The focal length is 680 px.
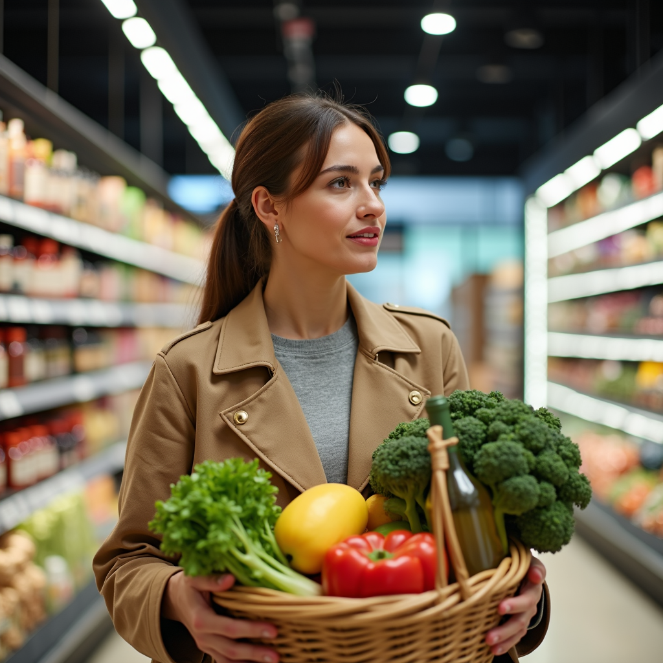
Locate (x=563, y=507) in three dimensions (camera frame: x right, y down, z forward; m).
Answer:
(0.40, 0.30, 1.15)

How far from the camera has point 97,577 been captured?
147 cm

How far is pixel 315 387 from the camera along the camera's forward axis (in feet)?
5.35

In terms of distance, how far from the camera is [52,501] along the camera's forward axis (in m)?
3.49

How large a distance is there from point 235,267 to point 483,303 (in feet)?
36.2

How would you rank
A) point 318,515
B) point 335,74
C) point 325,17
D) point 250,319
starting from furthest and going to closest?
point 335,74
point 325,17
point 250,319
point 318,515

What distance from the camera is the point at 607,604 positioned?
404 cm

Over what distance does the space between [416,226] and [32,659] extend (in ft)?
35.4

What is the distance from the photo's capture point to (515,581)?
1073mm

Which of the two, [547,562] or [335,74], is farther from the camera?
[335,74]

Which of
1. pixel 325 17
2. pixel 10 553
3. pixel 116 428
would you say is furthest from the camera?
pixel 325 17

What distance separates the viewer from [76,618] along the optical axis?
3402mm

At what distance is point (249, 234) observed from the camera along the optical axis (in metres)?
1.88

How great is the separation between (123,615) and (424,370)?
87cm

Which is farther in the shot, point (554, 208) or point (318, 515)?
point (554, 208)

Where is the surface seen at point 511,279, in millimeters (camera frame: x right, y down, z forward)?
(3071, -888, 11500)

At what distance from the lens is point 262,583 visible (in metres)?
1.06

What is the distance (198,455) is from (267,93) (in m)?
8.71

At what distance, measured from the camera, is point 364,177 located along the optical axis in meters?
1.59

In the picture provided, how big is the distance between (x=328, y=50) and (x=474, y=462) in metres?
7.22

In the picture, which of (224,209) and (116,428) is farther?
(116,428)

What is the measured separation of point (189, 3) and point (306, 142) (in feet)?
19.3

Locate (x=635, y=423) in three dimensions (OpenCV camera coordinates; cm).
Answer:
(220, 67, 489)
